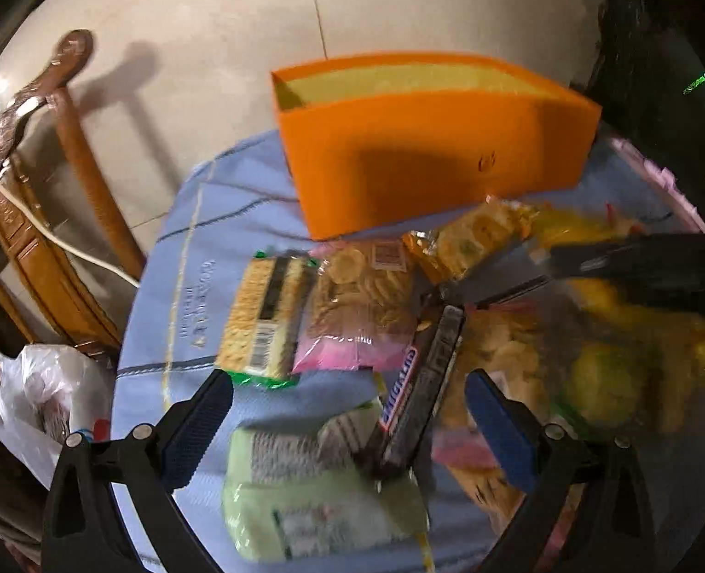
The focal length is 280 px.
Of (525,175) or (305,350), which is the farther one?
(525,175)

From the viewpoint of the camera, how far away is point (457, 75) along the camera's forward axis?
1.036ft

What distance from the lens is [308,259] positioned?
8.32 inches

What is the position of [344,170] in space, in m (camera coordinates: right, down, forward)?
(-0.005, -0.082, 0.189)

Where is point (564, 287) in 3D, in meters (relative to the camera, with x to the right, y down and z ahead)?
(0.177, 0.000, 0.188)

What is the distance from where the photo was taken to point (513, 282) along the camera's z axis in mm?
198

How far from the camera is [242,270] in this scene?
235 mm

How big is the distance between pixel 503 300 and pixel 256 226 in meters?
0.232

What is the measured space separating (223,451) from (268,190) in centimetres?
26.3

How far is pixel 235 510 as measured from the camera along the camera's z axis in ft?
0.349

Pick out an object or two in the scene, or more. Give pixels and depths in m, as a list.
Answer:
- cracker sleeve (265, 317): 0.184 m
- pale green packet (316, 488): 0.114 m
- blue cloth worktop (187, 276): 0.241 m

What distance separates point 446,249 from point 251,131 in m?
0.356

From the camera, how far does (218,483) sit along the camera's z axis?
5.24 inches

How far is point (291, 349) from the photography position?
17.0cm

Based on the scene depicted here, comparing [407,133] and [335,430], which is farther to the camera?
[407,133]

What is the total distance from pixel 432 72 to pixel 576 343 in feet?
1.262

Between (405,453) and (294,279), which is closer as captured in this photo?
(405,453)

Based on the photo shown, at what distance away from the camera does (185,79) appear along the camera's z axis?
0.275 meters
